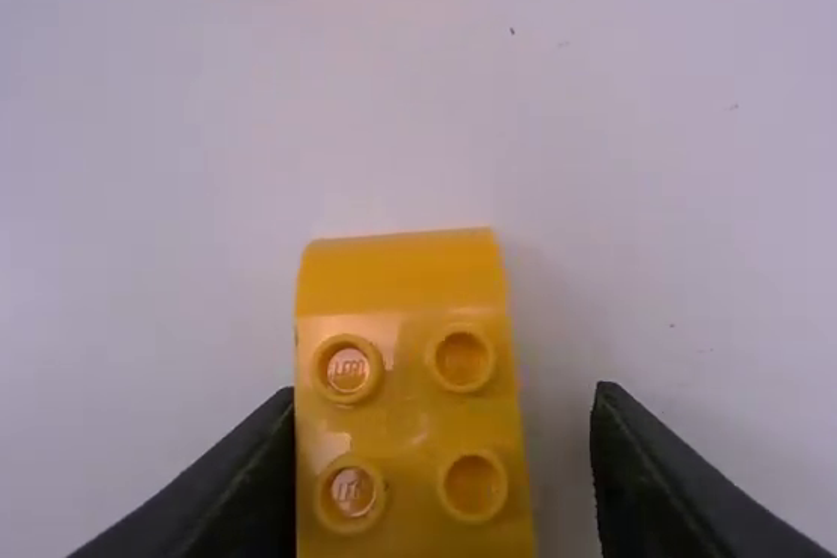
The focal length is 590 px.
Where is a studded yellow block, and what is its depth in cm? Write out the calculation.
Location: (406, 391)
Edges: (295, 396), (515, 393)
Apparent size = sqrt((515 - 295)^2 + (396 - 393)^2) = 220 px
Real size: about 3.0 cm
Distance from the camera = focal length * real size / apparent size = 590 * 3.0 / 220 = 8.0 cm
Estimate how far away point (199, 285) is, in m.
0.107
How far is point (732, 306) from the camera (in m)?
0.107
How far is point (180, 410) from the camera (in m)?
0.101
